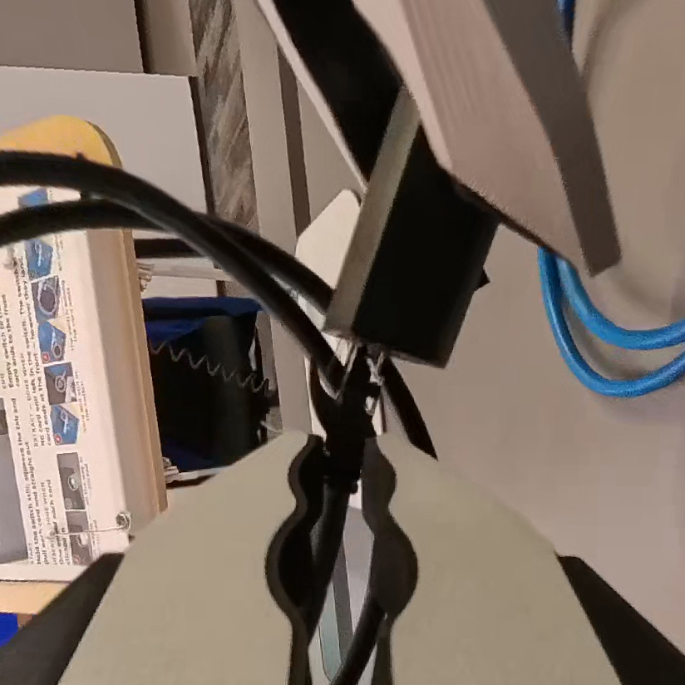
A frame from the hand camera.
Of the two, the surface at 630,22 and the surface at 113,675, which is closest to the camera? The surface at 113,675.
If you stretched a string from the surface at 113,675 straight to the surface at 132,192, how long would it be, in millimetres? 93 mm.
depth from camera for the surface at 396,275
Use millimetres. 105 mm.
The surface at 94,237 or the surface at 32,222: which one is nearer the camera? The surface at 32,222.
Find the depth of the surface at 471,56. Use millimetres. 91 mm.
Guess how far the surface at 132,192 is from the lens. Use millimetres. 136 mm.
distance from the surface at 396,275 to the surface at 630,22, in millimetres? 186 mm.
